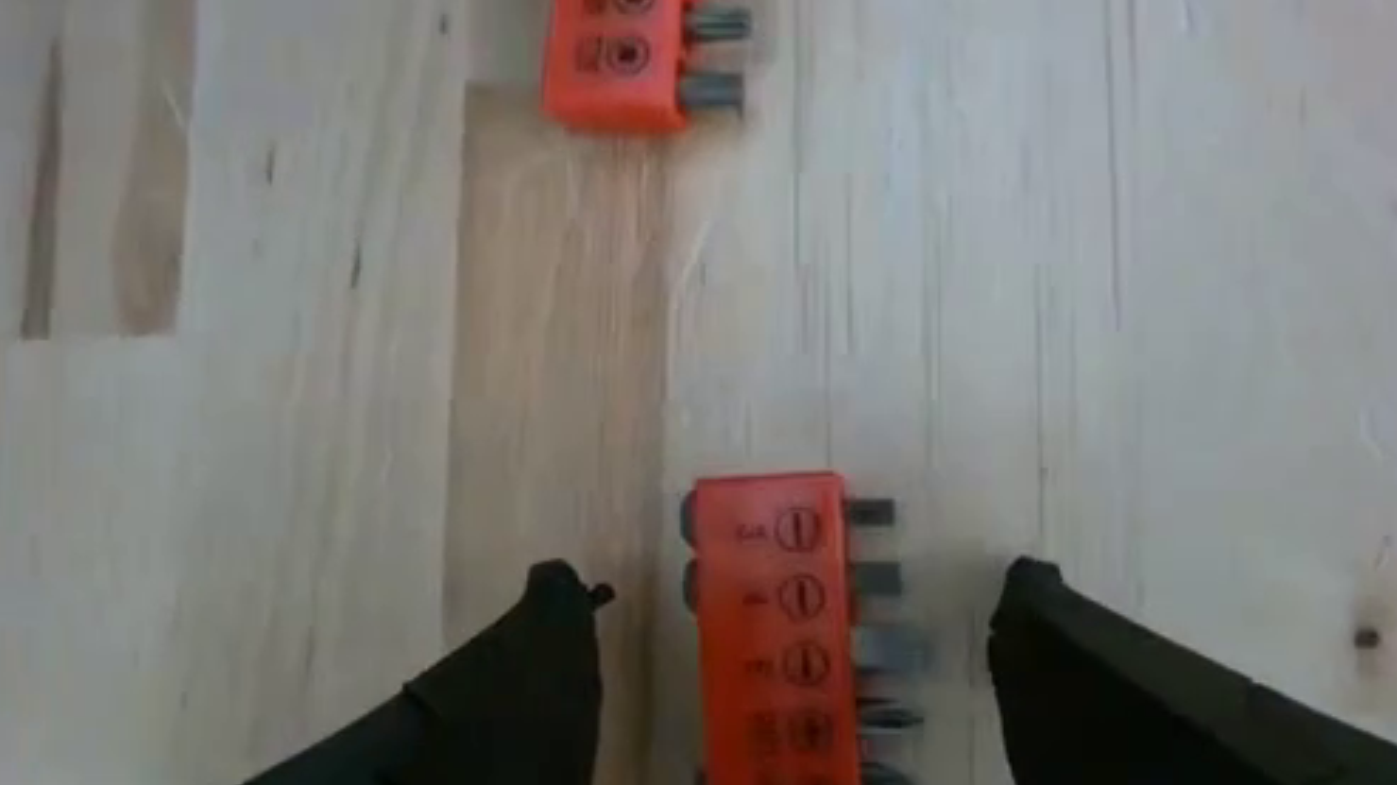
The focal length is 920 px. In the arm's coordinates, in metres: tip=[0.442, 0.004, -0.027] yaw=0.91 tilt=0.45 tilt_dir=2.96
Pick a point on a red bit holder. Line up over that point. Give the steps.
Red bit holder: at (789, 698)
Spot straight below the gripper: (807, 616)
Gap right in the picture ~ -0.001 m
Gap up in the picture ~ -0.007 m
Picture right, in the arm's axes = (cos(yaw), sin(yaw)) = (cos(0.91), sin(0.91)) = (0.614, 0.790)
Picture up, in the arm's axes = (-sin(yaw), cos(yaw)) = (-0.790, 0.614)
Move = gap right * picture right + gap up * picture up = -0.001 * (0.614, 0.790) + (-0.007) * (-0.790, 0.614) = (0.005, -0.005) m
Goal = tip + move = (0.442, 0.004) + (0.005, -0.005) = (0.447, -0.001) m
Distance to move = sqrt(0.005**2 + (-0.005)**2) = 0.007 m
Already lined up (within 0.02 m)? 0.007 < 0.02, so yes
